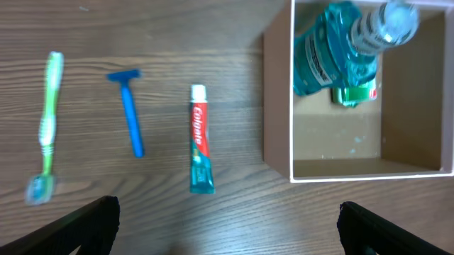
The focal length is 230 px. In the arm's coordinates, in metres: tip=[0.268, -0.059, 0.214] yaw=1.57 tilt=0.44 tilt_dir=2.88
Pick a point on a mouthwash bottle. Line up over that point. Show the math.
Mouthwash bottle: pixel (341, 45)
Going straight down, the gripper lands at: (207, 148)
Gap right in the image ≈ 0.109 m
Gap up in the image ≈ 0.102 m
Image right, in the arm's axes = (cos(yaw), sin(yaw)) = (cos(1.57), sin(1.57)) = (0.001, 1.000)
Image up, in the arm's axes = (-sin(yaw), cos(yaw)) = (-1.000, 0.001)
Move = gap right * image right + gap up * image up = 0.109 * (0.001, 1.000) + 0.102 * (-1.000, 0.001) = (-0.102, 0.109) m
Goal = tip + move = (0.268, -0.059) + (-0.102, 0.109) = (0.166, 0.050) m
Length of the move = sqrt((-0.102)^2 + 0.109^2) = 0.149 m
Lined up before moving (within 0.02 m)? 0.149 >= 0.02, so no
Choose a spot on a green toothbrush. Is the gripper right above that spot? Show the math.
Green toothbrush: pixel (40, 190)
Going straight down, the gripper lands at: (207, 148)
Gap right in the image ≈ -0.203 m
Gap up in the image ≈ -0.051 m
Image right, in the arm's axes = (cos(yaw), sin(yaw)) = (cos(1.57), sin(1.57)) = (0.001, 1.000)
Image up, in the arm's axes = (-sin(yaw), cos(yaw)) = (-1.000, 0.001)
Move = gap right * image right + gap up * image up = -0.203 * (0.001, 1.000) + (-0.051) * (-1.000, 0.001) = (0.051, -0.203) m
Goal = tip + move = (0.268, -0.059) + (0.051, -0.203) = (0.319, -0.262) m
Length of the move = sqrt(0.051^2 + (-0.203)^2) = 0.209 m
Lined up (within 0.02 m)? 0.209 >= 0.02, so no
